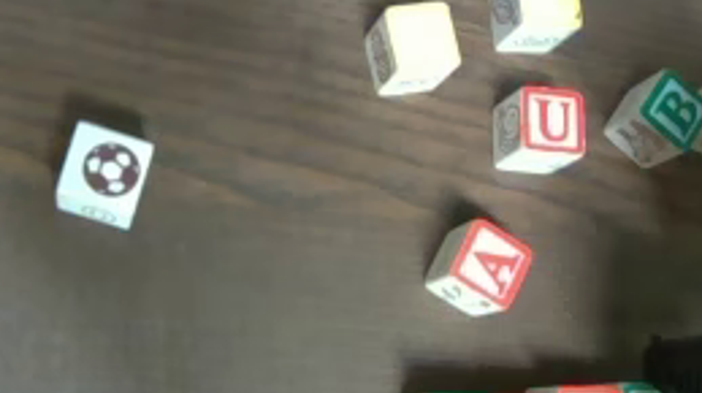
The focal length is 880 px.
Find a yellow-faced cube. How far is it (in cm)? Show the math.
Location: (410, 42)
Edges: (370, 56), (457, 39)
Size in the image = √((457 - 370)² + (56 - 39)²) = 89 px
Physical size ≈ 3.9 cm
Distance from the camera = focal length · physical size / size in the image = 880 · 3.9 / 89 = 38.6 cm
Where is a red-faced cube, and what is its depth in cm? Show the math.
Location: (543, 112)
Edges: (494, 130), (584, 130)
Size in the image = 584 - 494 = 90 px
Physical size ≈ 3.9 cm
Distance from the camera = focal length · physical size / size in the image = 880 · 3.9 / 90 = 38.1 cm
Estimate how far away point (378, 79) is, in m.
0.401
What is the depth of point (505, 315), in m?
0.404
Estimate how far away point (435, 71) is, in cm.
38.1
